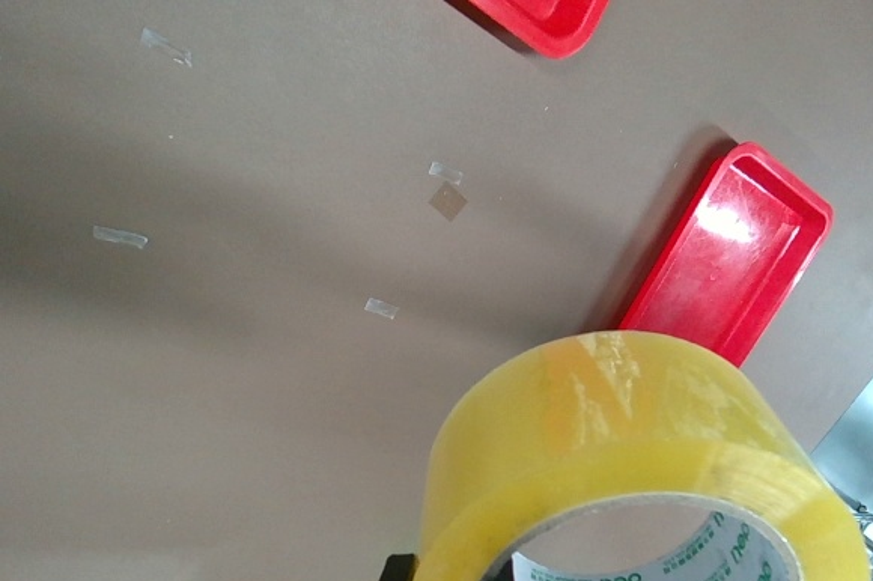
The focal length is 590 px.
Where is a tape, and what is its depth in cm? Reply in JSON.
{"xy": [617, 462], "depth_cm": 11.6}
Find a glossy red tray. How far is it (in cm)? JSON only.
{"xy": [754, 226], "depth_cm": 72.2}
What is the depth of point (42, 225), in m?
0.38
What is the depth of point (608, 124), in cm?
55.1
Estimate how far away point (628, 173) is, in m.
0.59
